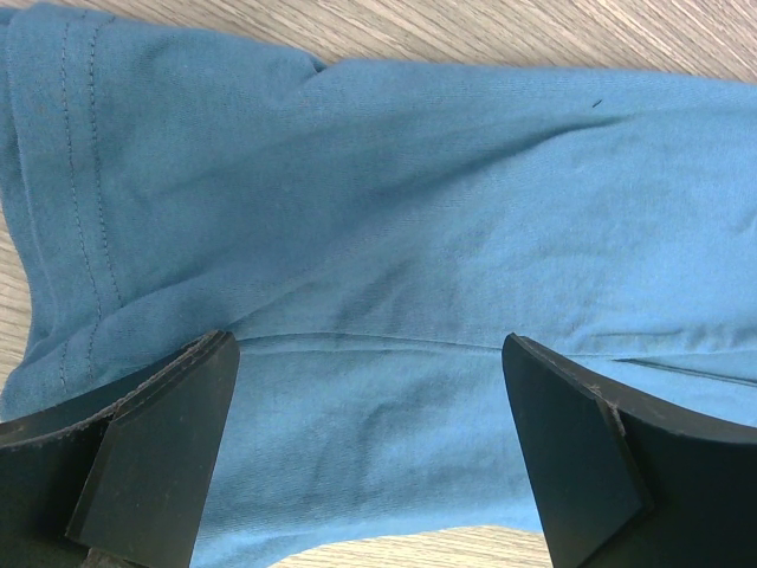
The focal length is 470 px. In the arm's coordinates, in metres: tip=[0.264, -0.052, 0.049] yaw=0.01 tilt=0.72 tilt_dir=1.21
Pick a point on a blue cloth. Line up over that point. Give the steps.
Blue cloth: pixel (371, 218)
Spot straight below the gripper: (347, 319)
Offset right in the image ≈ 0.009 m
Offset up in the image ≈ 0.038 m
Image right, in the arm's axes = (cos(yaw), sin(yaw)) = (cos(0.01), sin(0.01)) = (1.000, 0.010)
Image up, in the arm's axes = (-sin(yaw), cos(yaw)) = (-0.010, 1.000)
Move = offset right * image right + offset up * image up = 0.009 * (1.000, 0.010) + 0.038 * (-0.010, 1.000) = (0.009, 0.038) m
Goal = tip + move = (0.264, -0.052) + (0.009, 0.038) = (0.273, -0.014) m
Length of the move = sqrt(0.009^2 + 0.038^2) = 0.039 m
Already lined up (within 0.02 m)? 0.039 >= 0.02, so no
